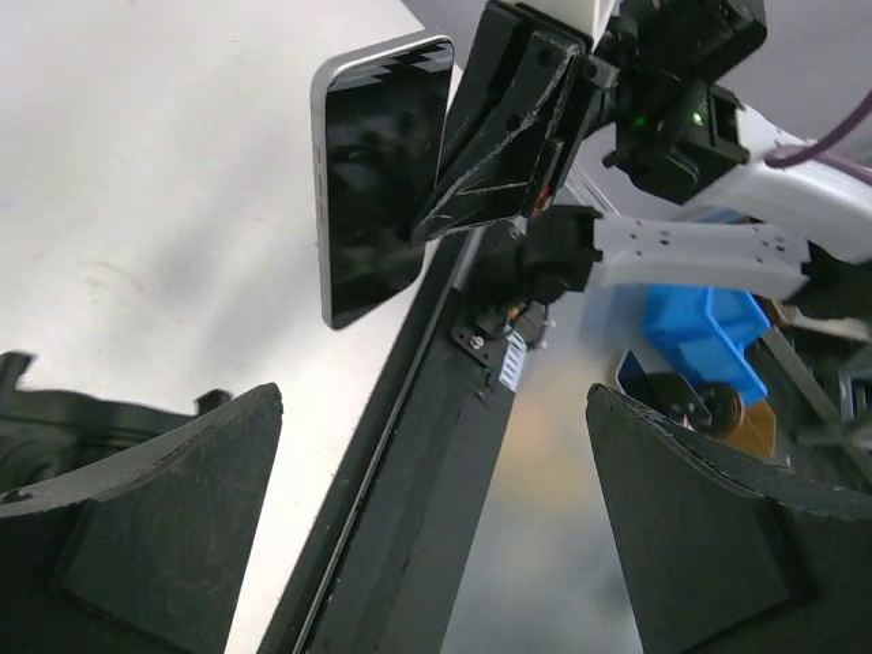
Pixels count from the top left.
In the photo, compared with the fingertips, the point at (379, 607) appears lower.
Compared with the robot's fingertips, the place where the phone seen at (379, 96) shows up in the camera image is higher.
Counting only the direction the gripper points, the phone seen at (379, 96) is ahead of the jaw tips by 12.7 centimeters.
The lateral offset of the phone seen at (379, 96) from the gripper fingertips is 2.2 centimeters left.
